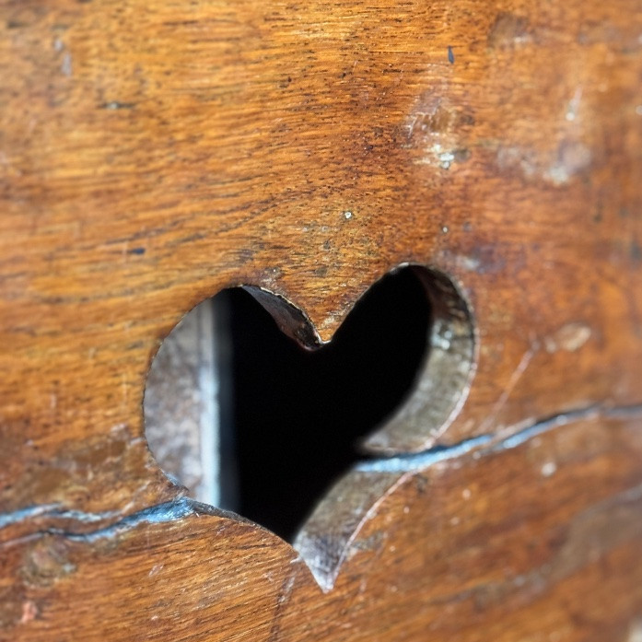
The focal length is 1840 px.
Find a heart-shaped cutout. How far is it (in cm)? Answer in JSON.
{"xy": [304, 393], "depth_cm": 42.5}
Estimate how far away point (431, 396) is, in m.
0.344
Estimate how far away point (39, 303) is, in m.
0.288
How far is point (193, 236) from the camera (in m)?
0.299
